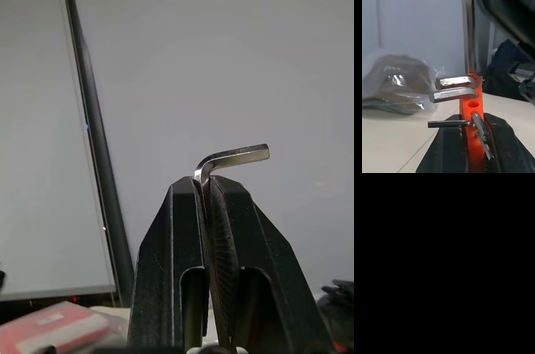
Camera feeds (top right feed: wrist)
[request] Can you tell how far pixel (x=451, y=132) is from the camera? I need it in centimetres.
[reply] 7.6 cm
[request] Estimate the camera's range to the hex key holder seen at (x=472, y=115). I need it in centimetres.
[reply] 8.1 cm
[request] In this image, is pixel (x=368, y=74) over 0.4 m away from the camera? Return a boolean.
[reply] True
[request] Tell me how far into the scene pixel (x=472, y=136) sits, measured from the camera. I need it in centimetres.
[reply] 7.7 cm
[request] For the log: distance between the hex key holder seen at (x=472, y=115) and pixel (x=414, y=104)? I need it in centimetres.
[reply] 38.8 cm
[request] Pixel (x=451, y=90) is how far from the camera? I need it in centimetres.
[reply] 8.1 cm
